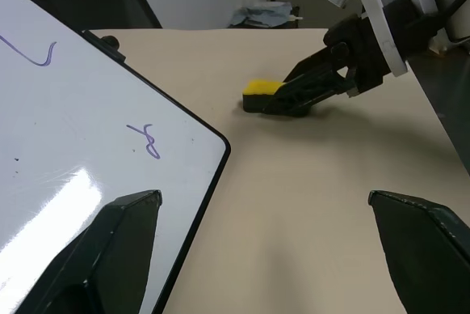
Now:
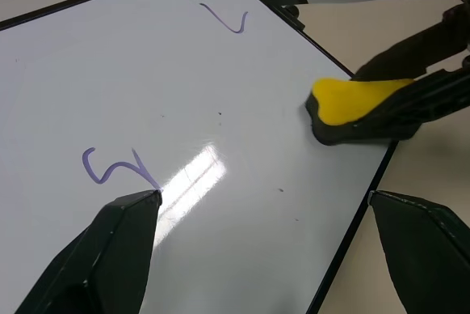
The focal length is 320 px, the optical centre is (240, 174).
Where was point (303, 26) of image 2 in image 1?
[123, 57]
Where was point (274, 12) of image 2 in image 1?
[89, 42]
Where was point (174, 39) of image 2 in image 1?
out of view
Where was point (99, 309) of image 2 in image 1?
on the gripper
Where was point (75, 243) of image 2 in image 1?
on the gripper
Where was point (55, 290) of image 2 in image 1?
on the gripper
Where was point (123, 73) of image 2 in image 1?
out of view
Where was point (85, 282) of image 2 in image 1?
on the gripper
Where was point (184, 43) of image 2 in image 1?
out of view
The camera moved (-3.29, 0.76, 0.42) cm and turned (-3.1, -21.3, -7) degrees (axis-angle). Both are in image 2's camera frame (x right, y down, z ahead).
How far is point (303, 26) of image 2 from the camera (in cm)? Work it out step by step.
Same point in image 1: (123, 57)
Lens distortion: small
With the camera's turn undone = (123, 57) rotated by (3.1, 21.3, 7) degrees = (261, 38)
Parallax in x = 261 - 303 = -42 px
Pixels from centre = 261 - 240 = 21 px
Depth = (focal length * move right - pixels from centre * move ahead) / parallax = (320 * (-3.29) - 21 * 0.42) / (-42) = (-1052.8 - 8.82) / (-42) = -1061.62 / (-42) = 25.3 cm
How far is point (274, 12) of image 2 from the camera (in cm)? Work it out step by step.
Same point in image 1: (89, 42)
Lens distortion: small
With the camera's turn undone = (89, 42) rotated by (3.1, 21.3, 7) degrees = (232, 24)
Parallax in x = 232 - 274 = -42 px
Pixels from centre = 232 - 240 = -8 px
Depth = (focal length * move right - pixels from centre * move ahead) / parallax = (320 * (-3.29) - (-8) * 0.42) / (-42) = (-1052.8 - (-3.36)) / (-42) = -1049.44 / (-42) = 25.0 cm
